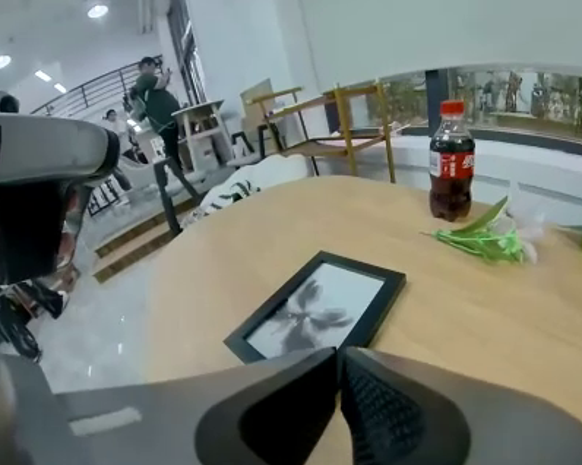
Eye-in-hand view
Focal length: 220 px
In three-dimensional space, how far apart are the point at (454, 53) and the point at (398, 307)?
about 1.190 m

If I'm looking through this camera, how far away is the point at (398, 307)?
about 0.180 m

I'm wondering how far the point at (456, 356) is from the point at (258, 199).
about 0.544 m

